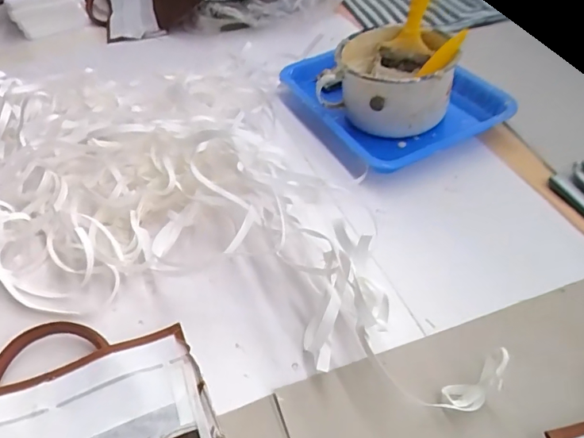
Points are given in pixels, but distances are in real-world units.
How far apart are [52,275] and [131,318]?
11.9 centimetres

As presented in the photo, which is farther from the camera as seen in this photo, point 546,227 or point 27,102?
point 27,102

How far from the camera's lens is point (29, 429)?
1.225ft

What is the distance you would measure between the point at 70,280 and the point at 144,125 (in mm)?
181

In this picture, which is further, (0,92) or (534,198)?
(0,92)

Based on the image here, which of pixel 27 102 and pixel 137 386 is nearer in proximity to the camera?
pixel 137 386

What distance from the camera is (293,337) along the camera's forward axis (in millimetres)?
422

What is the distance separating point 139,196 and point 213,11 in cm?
46.8

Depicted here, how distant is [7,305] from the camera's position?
0.48 m

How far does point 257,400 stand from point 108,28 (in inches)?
32.61

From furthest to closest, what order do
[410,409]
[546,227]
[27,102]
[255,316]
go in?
1. [27,102]
2. [546,227]
3. [255,316]
4. [410,409]

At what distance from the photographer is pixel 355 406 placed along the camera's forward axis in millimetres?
368

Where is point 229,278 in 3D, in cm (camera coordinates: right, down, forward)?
(-6.2, 5.8, 46.9)

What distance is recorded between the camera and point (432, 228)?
20.60 inches

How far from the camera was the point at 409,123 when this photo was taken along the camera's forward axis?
1.823ft

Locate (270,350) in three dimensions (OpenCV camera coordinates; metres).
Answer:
(-0.019, 0.116, 0.418)

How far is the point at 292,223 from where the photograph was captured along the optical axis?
0.44m

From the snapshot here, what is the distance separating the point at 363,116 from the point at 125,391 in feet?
1.30

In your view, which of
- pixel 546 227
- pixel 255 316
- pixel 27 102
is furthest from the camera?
pixel 27 102

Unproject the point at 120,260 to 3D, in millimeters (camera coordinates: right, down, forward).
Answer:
(-171, 41, 471)

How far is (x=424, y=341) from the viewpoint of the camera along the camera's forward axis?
0.40 m

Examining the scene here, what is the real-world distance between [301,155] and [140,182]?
208mm

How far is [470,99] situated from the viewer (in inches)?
24.37
